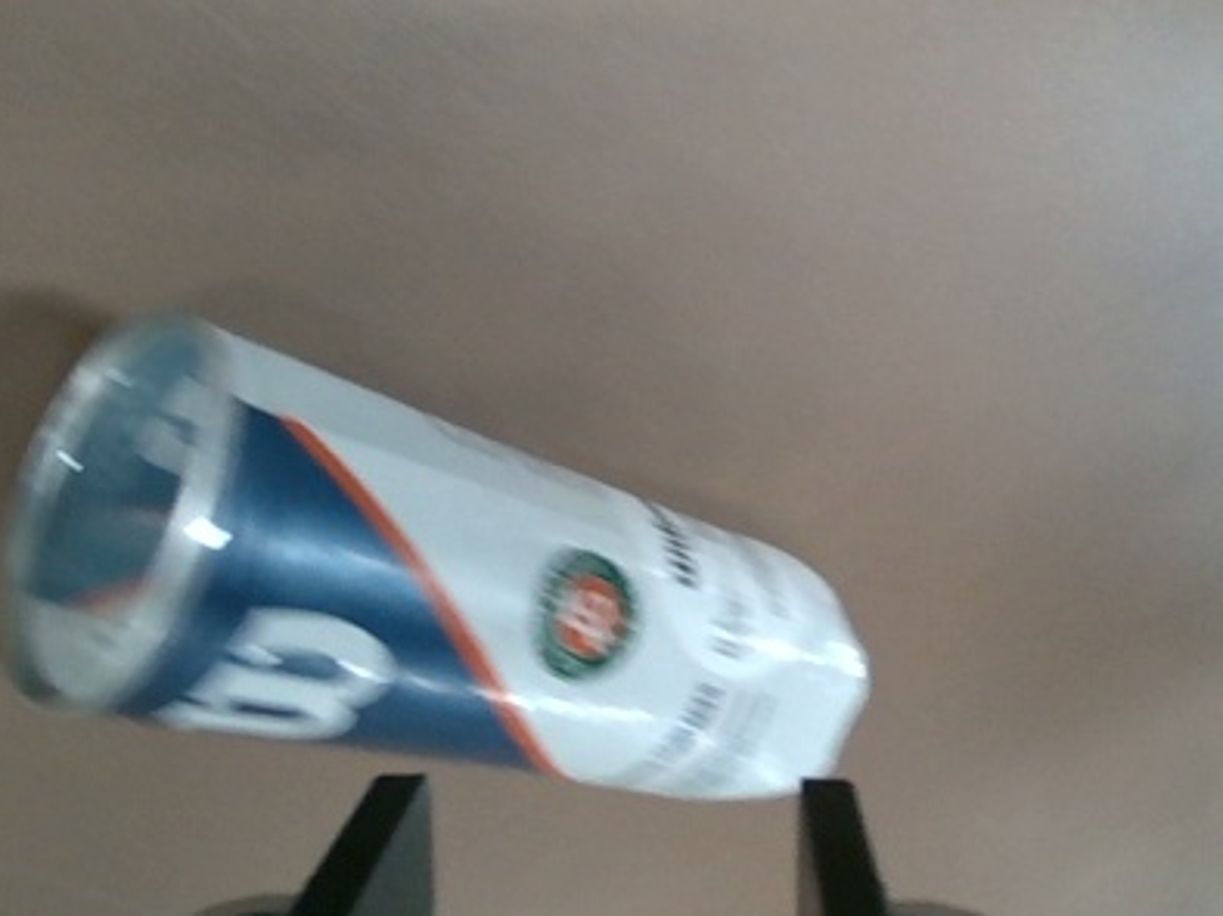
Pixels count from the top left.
1. Not the length, the width: how wide is the can?
6.8 centimetres.
